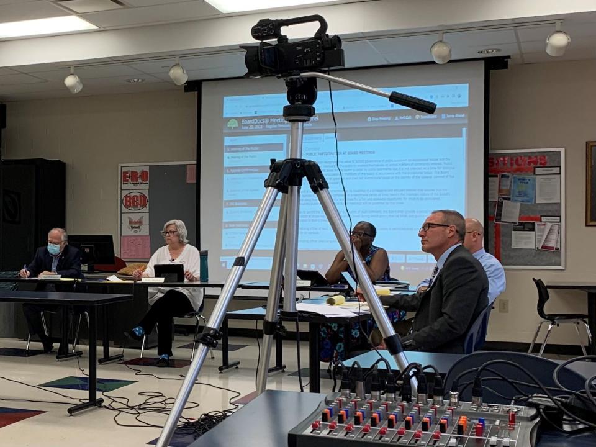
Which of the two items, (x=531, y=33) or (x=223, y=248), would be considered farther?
(x=223, y=248)

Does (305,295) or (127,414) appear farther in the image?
(305,295)

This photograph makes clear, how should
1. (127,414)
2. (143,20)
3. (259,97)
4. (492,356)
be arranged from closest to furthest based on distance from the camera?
(492,356)
(127,414)
(143,20)
(259,97)

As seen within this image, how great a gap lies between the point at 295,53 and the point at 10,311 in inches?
221

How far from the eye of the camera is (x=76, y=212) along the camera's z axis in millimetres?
7820

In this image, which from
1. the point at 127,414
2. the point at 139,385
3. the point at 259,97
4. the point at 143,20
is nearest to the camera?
the point at 127,414

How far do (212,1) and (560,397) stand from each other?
16.1 ft

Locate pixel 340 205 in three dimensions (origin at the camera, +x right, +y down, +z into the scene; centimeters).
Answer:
(43, -19, 651)

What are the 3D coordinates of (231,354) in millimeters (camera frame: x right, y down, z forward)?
(-606, 1197, 5898)

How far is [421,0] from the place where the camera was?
509cm

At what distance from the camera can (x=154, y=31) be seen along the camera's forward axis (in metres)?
5.88

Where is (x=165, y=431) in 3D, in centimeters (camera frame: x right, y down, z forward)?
(-26, 40, 124)

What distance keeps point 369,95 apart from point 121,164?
3150 mm

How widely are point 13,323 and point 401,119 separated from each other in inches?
170

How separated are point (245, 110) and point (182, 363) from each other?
280 cm

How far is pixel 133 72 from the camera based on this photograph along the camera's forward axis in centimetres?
668

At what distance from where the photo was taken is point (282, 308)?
6.32 ft

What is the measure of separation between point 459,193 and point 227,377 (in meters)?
2.74

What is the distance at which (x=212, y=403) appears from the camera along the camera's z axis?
3945 mm

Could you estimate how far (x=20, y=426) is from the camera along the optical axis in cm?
344

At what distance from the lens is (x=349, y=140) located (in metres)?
6.44

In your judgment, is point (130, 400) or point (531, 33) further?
point (531, 33)

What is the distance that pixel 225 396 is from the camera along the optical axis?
416 centimetres
